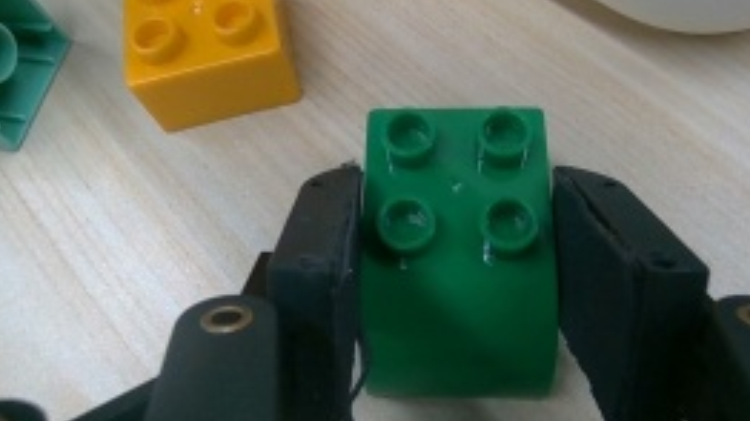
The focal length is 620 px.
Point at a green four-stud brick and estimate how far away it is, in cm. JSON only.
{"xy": [456, 262], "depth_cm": 9.0}
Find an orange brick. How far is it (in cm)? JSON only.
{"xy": [207, 38], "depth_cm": 12.4}
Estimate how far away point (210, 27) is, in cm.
12.5
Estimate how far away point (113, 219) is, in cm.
12.9
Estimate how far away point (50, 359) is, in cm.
11.7
